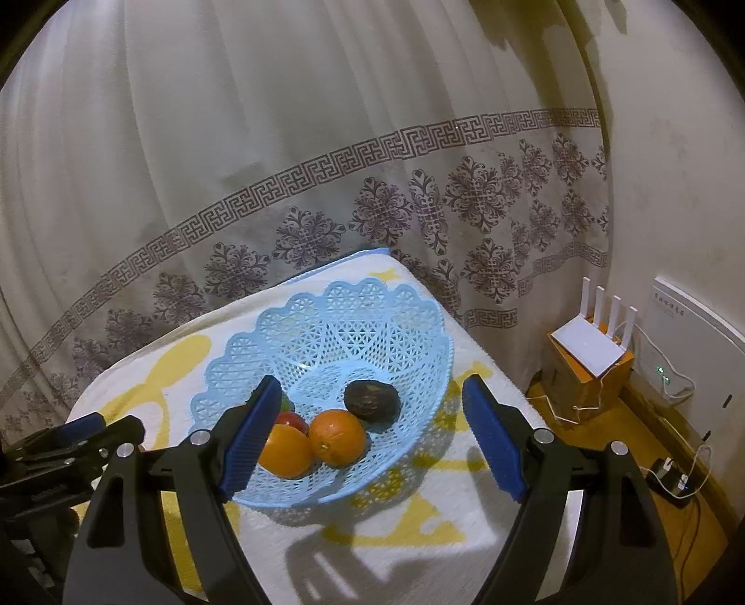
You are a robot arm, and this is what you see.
(1) What are the coordinates, in centimetres, of the white router in a camera-centered frame with axes x right, y down, z forward?
Solution: (65.9, 13.0, 63.2)
